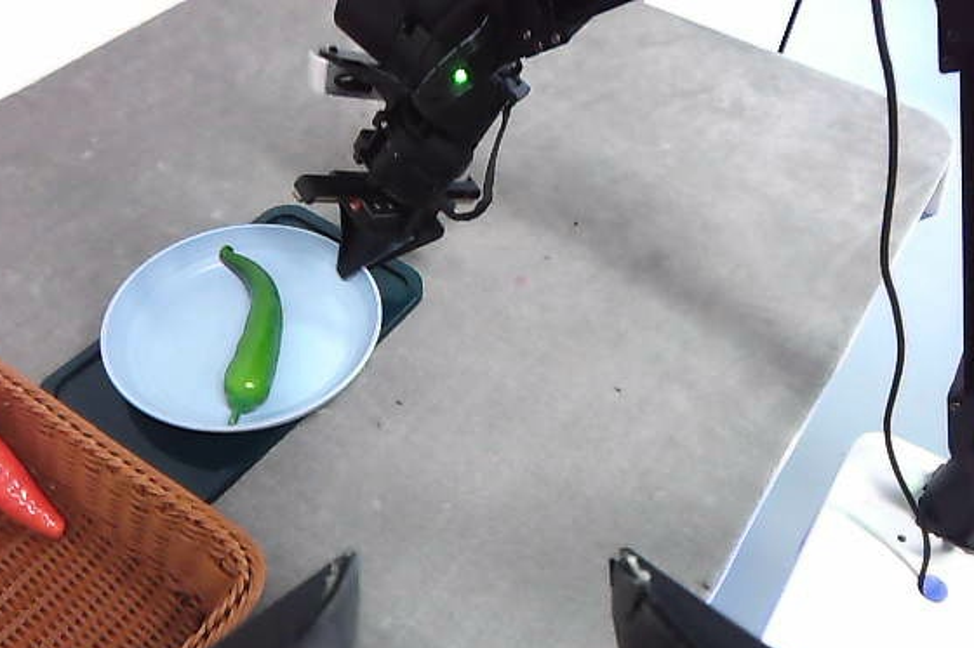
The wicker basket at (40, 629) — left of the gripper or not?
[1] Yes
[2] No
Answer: [1]
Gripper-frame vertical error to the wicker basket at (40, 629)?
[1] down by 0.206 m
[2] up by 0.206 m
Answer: [1]
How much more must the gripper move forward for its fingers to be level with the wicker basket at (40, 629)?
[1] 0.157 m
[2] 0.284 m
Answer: [2]
